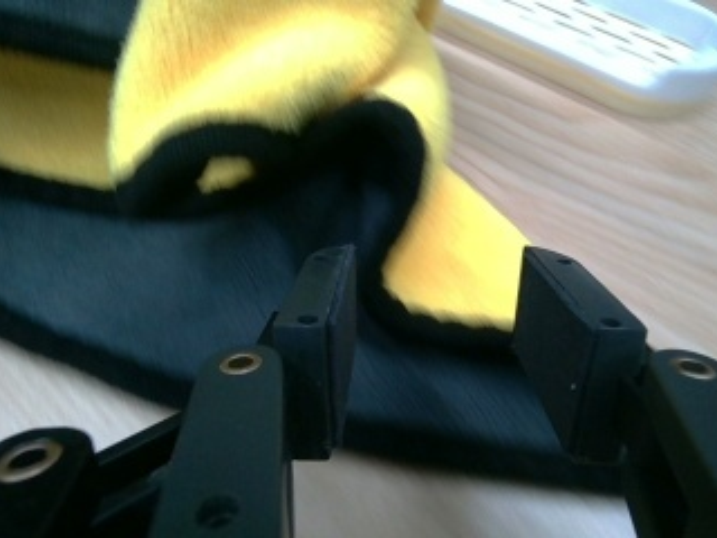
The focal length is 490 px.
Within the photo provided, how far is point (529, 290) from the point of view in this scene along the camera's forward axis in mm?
93

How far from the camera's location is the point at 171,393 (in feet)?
0.434

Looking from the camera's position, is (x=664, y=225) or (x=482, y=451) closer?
(x=482, y=451)

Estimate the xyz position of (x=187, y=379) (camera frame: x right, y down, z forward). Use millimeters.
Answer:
(-45, 29, 132)

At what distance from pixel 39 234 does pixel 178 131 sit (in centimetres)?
6.6

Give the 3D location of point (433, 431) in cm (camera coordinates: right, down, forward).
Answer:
(2.0, 4.3, 12.8)

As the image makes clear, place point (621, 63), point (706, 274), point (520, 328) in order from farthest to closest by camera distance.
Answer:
point (621, 63)
point (706, 274)
point (520, 328)

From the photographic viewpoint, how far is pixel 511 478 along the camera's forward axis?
122mm

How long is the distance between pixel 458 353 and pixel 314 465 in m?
0.049

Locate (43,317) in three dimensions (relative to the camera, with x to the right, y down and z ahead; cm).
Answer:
(-9.1, 1.4, 14.9)

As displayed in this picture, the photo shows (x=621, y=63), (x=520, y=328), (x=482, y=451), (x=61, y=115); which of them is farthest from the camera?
(x=621, y=63)

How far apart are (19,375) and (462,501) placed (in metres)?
0.123

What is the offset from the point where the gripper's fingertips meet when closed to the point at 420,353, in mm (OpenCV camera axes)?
(0, 18, 28)

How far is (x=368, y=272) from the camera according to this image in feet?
0.472

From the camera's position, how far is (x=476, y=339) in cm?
13.6

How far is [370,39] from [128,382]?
117 millimetres

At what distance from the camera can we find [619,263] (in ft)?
0.525

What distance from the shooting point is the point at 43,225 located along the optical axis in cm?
16.8

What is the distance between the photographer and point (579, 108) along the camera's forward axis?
208mm

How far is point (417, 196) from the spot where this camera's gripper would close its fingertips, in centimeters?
4.4

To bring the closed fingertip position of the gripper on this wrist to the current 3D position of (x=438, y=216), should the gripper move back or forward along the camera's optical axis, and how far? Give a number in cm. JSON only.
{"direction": "forward", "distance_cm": 5.2}

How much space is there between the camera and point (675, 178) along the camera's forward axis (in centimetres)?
18.4

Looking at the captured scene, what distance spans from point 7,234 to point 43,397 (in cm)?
6.2

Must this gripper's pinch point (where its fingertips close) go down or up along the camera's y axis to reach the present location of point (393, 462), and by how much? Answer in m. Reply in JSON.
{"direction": "down", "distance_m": 0.043}

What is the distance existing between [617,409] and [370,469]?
70mm

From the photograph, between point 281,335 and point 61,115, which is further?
point 61,115
